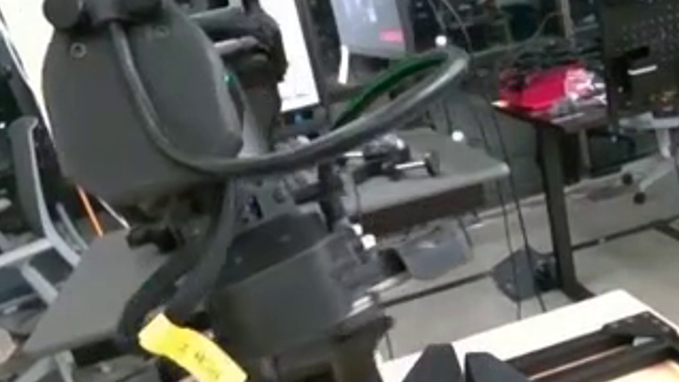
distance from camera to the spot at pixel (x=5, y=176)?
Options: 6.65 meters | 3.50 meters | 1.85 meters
3.50 meters

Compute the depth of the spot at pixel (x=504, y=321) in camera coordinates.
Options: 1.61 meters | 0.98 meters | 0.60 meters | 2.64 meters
2.64 meters

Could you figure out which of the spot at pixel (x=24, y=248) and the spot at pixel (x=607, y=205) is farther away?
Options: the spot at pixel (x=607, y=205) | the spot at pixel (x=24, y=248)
the spot at pixel (x=607, y=205)

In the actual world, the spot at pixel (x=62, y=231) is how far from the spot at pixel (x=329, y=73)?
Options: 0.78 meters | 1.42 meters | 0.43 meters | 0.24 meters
1.42 meters

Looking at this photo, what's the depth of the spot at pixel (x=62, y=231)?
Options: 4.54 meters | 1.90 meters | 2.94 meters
2.94 meters

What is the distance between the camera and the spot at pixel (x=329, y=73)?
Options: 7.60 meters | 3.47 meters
3.47 meters

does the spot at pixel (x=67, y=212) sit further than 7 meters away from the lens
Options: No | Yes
No

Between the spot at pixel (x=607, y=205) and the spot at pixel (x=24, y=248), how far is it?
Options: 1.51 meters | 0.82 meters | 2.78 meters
2.78 meters

